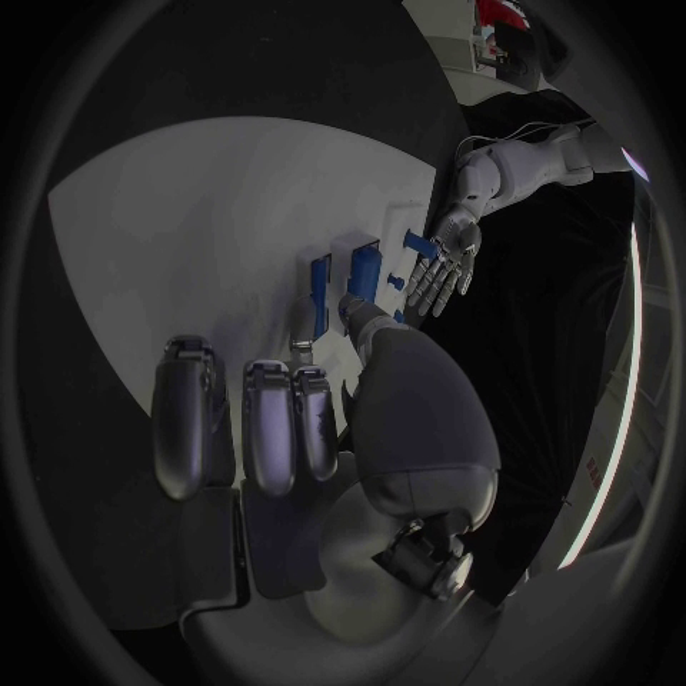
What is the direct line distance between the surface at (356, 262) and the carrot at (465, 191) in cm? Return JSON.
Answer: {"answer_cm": null}
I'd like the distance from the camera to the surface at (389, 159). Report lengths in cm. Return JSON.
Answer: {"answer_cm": 14.9}
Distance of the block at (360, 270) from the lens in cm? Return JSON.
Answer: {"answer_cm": 13.9}
